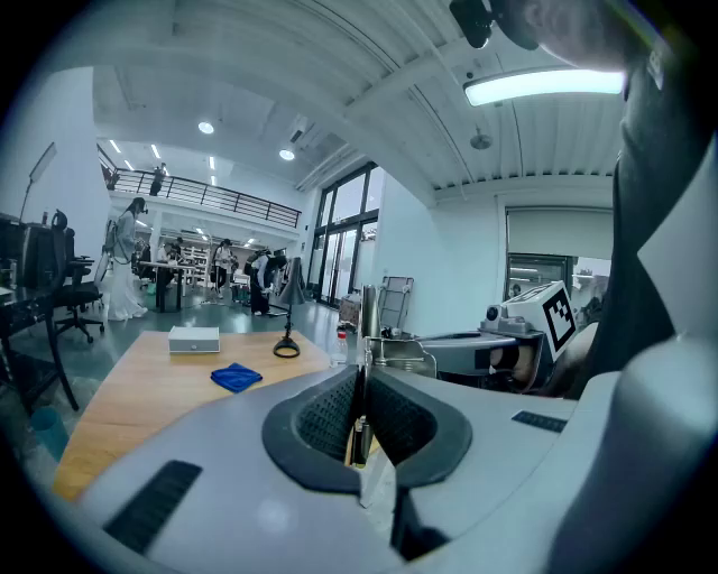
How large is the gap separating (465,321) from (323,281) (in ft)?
13.507

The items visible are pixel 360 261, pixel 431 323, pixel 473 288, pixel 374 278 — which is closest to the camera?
pixel 473 288

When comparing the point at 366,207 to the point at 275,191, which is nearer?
the point at 366,207

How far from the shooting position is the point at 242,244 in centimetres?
513.6

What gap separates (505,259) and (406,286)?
5.053ft

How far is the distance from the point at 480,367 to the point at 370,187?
16.004 ft

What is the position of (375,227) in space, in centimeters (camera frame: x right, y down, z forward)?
(40.2, -138.6, 398.4)

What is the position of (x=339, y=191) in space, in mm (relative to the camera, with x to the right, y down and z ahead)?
(-643, -3089, 5194)

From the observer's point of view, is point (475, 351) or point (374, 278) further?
point (374, 278)

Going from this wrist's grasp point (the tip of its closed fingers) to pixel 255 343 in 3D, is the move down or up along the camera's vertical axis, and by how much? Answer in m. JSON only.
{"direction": "down", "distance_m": 0.289}

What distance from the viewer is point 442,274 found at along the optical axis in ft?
7.926

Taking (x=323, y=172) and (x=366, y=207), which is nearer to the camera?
(x=366, y=207)

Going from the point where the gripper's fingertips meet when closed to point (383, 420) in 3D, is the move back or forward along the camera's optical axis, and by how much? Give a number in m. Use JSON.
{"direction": "back", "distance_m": 0.029}

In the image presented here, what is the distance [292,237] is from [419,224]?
473.7cm

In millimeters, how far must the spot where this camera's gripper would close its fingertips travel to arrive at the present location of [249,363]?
782

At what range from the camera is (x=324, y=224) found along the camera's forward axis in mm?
5448

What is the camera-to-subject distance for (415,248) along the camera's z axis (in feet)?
9.150

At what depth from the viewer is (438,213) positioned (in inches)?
100.66

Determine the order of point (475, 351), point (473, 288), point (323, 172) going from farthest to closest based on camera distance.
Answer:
point (323, 172)
point (473, 288)
point (475, 351)

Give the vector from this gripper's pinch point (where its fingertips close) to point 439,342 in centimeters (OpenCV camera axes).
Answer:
(6.9, 0.3, 3.8)

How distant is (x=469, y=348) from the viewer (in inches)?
5.11

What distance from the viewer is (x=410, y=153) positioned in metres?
1.759

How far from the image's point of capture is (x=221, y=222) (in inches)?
174.14

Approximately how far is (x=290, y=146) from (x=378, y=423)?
6.049m

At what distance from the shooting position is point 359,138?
1.418 metres

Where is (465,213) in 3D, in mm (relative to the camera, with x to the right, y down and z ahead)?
(1636, -1085, 2247)

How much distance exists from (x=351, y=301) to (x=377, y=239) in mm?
1429
